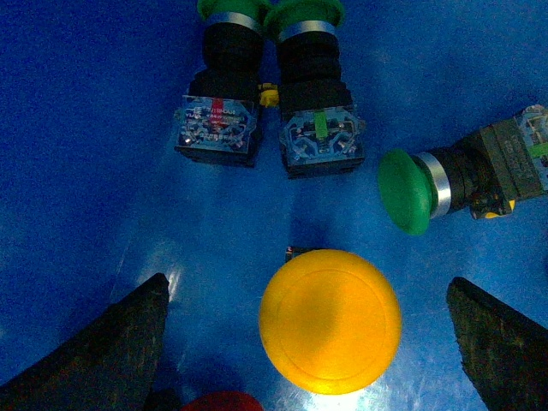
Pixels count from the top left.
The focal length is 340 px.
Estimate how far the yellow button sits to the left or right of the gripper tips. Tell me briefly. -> Best guess: 0.6 centimetres to the right.
